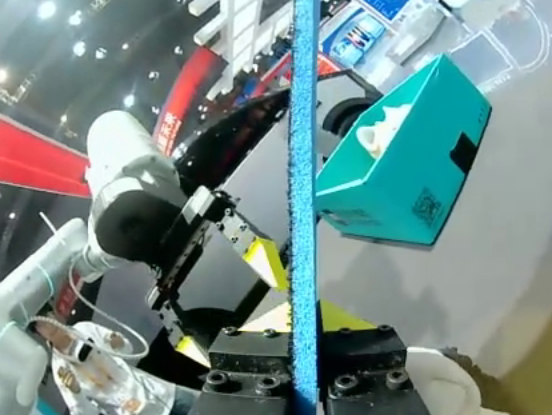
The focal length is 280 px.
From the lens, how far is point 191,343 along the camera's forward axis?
0.209m

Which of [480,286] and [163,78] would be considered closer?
[480,286]

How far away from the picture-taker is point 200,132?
8.332 feet

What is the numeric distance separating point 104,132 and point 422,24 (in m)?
6.457

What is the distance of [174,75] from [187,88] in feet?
1.760

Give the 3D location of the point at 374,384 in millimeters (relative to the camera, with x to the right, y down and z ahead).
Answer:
(26, 50, 64)

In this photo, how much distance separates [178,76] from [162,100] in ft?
2.336

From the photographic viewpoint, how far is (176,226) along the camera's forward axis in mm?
245

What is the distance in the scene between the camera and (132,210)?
0.210m

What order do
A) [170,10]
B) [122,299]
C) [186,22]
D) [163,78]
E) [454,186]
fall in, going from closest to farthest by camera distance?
[454,186] → [122,299] → [170,10] → [186,22] → [163,78]

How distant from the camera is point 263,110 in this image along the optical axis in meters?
2.670

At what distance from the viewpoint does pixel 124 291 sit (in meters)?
2.458

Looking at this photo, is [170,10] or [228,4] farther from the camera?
[228,4]

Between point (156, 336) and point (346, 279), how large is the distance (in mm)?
2583

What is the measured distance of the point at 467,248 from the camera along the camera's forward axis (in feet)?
0.918

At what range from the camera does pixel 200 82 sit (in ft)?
20.612

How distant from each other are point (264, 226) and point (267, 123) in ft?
3.314

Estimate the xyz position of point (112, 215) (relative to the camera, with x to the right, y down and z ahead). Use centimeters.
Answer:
(-13.1, 0.7, 19.9)

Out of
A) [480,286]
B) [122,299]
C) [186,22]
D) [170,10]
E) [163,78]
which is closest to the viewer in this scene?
[480,286]

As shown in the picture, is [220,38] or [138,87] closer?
[138,87]

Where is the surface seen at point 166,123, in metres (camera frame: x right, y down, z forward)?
(-2.650, -1.955, 6.171)

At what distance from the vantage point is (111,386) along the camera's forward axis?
3.204 ft

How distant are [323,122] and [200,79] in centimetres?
481.8
